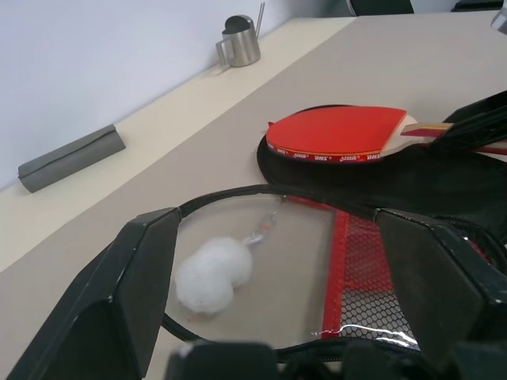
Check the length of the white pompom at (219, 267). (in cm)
6.6cm
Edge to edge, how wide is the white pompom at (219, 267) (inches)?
1.6in
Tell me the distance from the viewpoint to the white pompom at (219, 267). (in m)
0.231m
